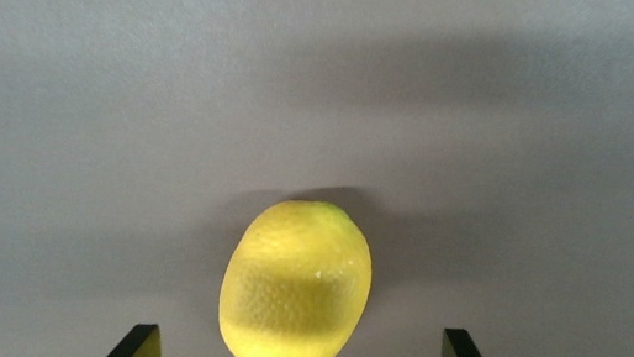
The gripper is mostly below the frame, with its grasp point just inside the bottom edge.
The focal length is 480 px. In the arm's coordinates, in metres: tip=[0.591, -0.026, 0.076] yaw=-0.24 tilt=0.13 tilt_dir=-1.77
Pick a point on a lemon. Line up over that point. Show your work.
Lemon: at (296, 283)
Spot straight below the gripper: (305, 320)
Offset right in the image ≈ -0.003 m
Offset up in the image ≈ 0.015 m
Image right, in the arm's axes = (cos(yaw), sin(yaw)) = (cos(-0.24), sin(-0.24)) = (0.971, -0.238)
Image up, in the arm's axes = (-sin(yaw), cos(yaw)) = (0.238, 0.971)
Move = offset right × image right + offset up × image up = -0.003 × (0.971, -0.238) + 0.015 × (0.238, 0.971) = (0.001, 0.015) m
Target = tip + move = (0.591, -0.026) + (0.001, 0.015) = (0.592, -0.011) m
Distance to move = √(0.001² + 0.015²) = 0.015 m
Lined up to begin with (within 0.02 m)? 0.015 < 0.02, so yes
